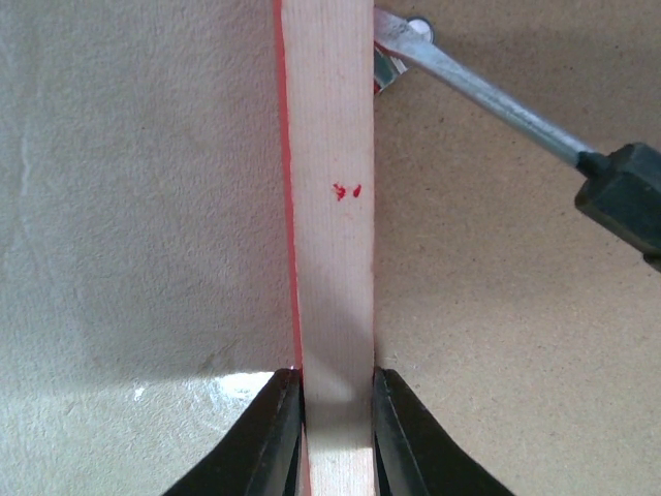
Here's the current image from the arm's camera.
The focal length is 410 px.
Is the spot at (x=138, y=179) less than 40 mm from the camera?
No.
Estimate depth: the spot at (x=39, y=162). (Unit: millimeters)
81 mm or so.
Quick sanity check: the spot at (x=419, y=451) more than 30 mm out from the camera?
Yes.
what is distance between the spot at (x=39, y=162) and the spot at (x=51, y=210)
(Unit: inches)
Around 0.4 in.
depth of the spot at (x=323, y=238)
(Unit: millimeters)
It's roughly 75 mm from the lens.
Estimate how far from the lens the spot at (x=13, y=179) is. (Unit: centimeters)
Around 8.1 cm.
